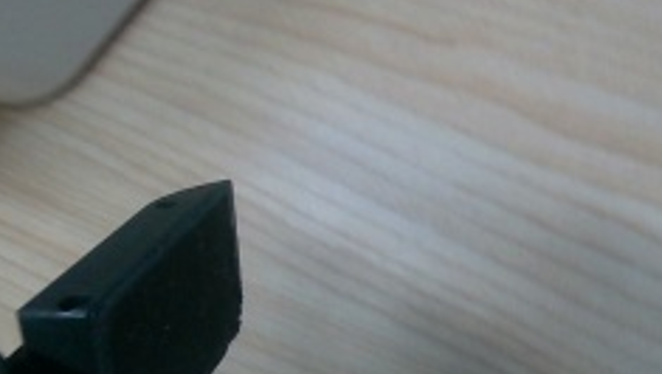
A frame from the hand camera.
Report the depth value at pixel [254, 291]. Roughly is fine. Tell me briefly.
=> Pixel [254, 291] sits about 15cm away.
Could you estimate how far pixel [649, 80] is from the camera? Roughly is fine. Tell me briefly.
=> I'd estimate 17cm.
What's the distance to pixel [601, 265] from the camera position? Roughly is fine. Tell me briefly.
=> It's roughly 14cm from the lens.
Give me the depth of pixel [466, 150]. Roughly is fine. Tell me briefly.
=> Roughly 16cm.
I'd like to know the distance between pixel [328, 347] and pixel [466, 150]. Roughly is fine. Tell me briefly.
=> Approximately 6cm.
